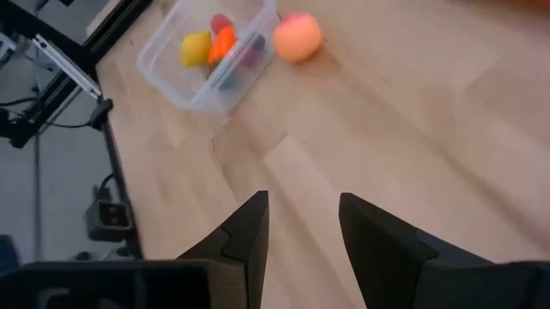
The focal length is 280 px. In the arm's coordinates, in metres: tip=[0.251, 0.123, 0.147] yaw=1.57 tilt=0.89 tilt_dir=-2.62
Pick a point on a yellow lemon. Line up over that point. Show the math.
Yellow lemon: at (195, 45)
Spot straight below the gripper: (385, 238)
Error right in the picture ~ -0.204 m
Error up in the picture ~ 0.264 m
Picture right, in the arm's axes = (cos(yaw), sin(yaw)) = (cos(1.57), sin(1.57)) = (0.001, 1.000)
Picture up, in the arm's axes = (-sin(yaw), cos(yaw)) = (-1.000, 0.001)
Move = error right * picture right + error up * picture up = -0.204 * (0.001, 1.000) + 0.264 * (-1.000, 0.001) = (-0.264, -0.204) m
Target = tip + move = (0.251, 0.123) + (-0.264, -0.204) = (-0.013, -0.081) m
Distance to move = sqrt((-0.264)**2 + (-0.204)**2) = 0.334 m
Already lined up (within 0.02 m)? 0.334 >= 0.02, so no
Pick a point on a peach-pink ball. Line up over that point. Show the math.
Peach-pink ball: at (298, 33)
Spot straight below the gripper: (385, 238)
Error right in the picture ~ -0.049 m
Error up in the picture ~ 0.210 m
Picture right, in the arm's axes = (cos(yaw), sin(yaw)) = (cos(1.57), sin(1.57)) = (0.001, 1.000)
Picture up, in the arm's axes = (-sin(yaw), cos(yaw)) = (-1.000, 0.001)
Move = error right * picture right + error up * picture up = -0.049 * (0.001, 1.000) + 0.210 * (-1.000, 0.001) = (-0.210, -0.049) m
Target = tip + move = (0.251, 0.123) + (-0.210, -0.049) = (0.041, 0.074) m
Distance to move = sqrt((-0.210)**2 + (-0.049)**2) = 0.216 m
Already lined up (within 0.02 m)? 0.216 >= 0.02, so no
